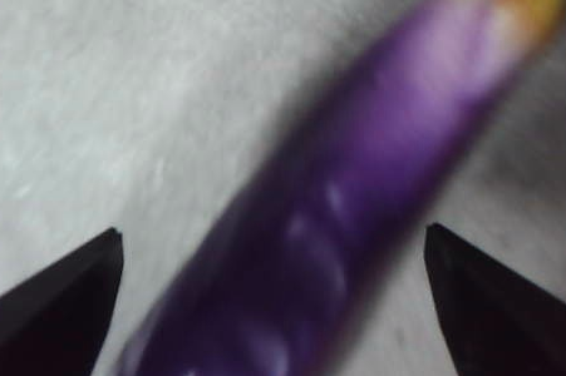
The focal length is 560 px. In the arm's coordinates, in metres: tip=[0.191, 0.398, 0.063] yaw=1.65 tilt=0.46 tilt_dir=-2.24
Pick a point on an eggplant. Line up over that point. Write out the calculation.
Eggplant: pixel (364, 186)
Where the gripper would land: (285, 238)
Gap right in the picture ≈ 0.016 m
Gap up in the picture ≈ 0.011 m
Picture right, in the arm's axes = (cos(yaw), sin(yaw)) = (cos(1.65), sin(1.65)) = (-0.079, 0.997)
Picture up, in the arm's axes = (-sin(yaw), cos(yaw)) = (-0.997, -0.079)
Move = gap right × picture right + gap up × picture up = 0.016 × (-0.079, 0.997) + 0.011 × (-0.997, -0.079) = (-0.012, 0.015) m
New position = tip + move = (0.191, 0.398) + (-0.012, 0.015) = (0.179, 0.413) m
Distance to move = √((-0.012)² + 0.015²) = 0.019 m
Lined up to begin with (within 0.02 m)? 0.019 < 0.02, so yes
